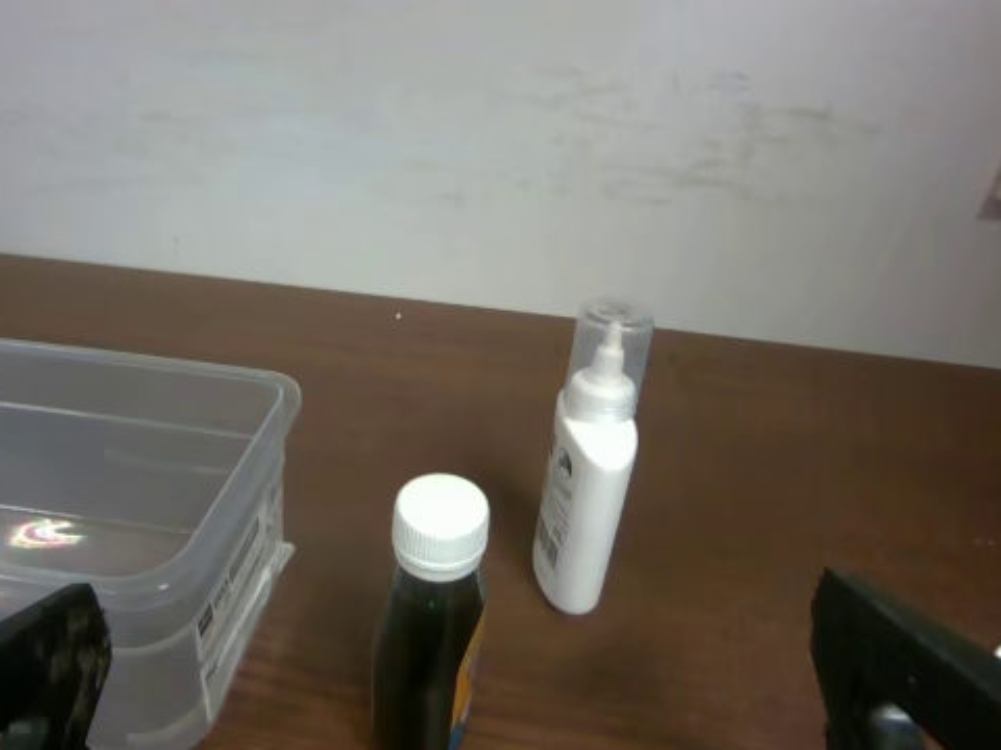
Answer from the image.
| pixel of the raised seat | not in this picture |
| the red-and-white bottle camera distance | not in the image |
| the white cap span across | 0.029 metres |
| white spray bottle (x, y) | x=589, y=463 |
